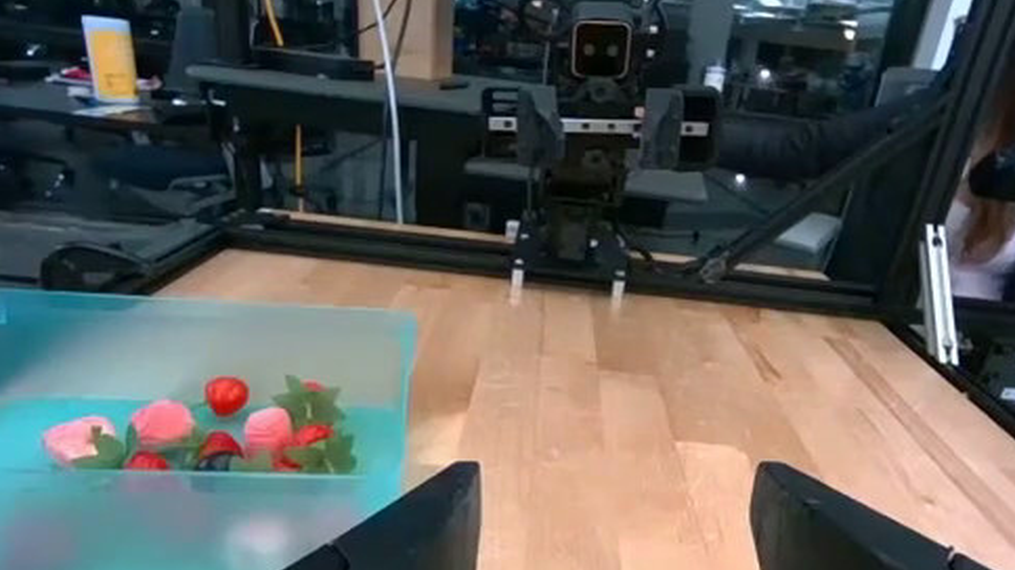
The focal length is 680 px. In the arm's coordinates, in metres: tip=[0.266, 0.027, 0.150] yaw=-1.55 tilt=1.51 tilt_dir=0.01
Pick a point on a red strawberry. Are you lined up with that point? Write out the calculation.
Red strawberry: at (219, 443)
Spot straight below the gripper: below the image
Offset right in the image ≈ -0.180 m
Offset up in the image ≈ 0.229 m
Image right, in the arm's axes = (cos(yaw), sin(yaw)) = (cos(-1.55), sin(-1.55)) = (0.021, -1.000)
Image up, in the arm's axes = (-sin(yaw), cos(yaw)) = (1.000, 0.021)
Move = offset right * image right + offset up * image up = -0.180 * (0.021, -1.000) + 0.229 * (1.000, 0.021) = (0.225, 0.185) m
Goal = tip + move = (0.266, 0.027) + (0.225, 0.185) = (0.491, 0.212) m
Distance to move = sqrt(0.225^2 + 0.185^2) = 0.291 m
Lined up (within 0.02 m)? 0.291 >= 0.02, so no
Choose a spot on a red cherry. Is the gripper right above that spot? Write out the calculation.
Red cherry: at (227, 388)
Spot straight below the gripper: below the image
Offset right in the image ≈ -0.207 m
Offset up in the image ≈ 0.299 m
Image right, in the arm's axes = (cos(yaw), sin(yaw)) = (cos(-1.55), sin(-1.55)) = (0.021, -1.000)
Image up, in the arm's axes = (-sin(yaw), cos(yaw)) = (1.000, 0.021)
Move = offset right * image right + offset up * image up = -0.207 * (0.021, -1.000) + 0.299 * (1.000, 0.021) = (0.295, 0.213) m
Goal = tip + move = (0.266, 0.027) + (0.295, 0.213) = (0.561, 0.240) m
Distance to move = sqrt(0.295^2 + 0.213^2) = 0.364 m
Lined up (within 0.02 m)? 0.364 >= 0.02, so no
